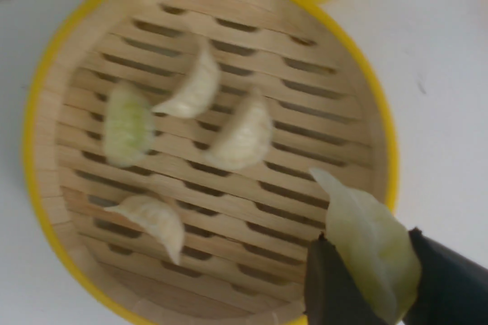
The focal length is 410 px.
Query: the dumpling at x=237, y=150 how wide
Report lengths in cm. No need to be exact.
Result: 5 centimeters
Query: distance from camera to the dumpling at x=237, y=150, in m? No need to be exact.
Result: 0.26 meters
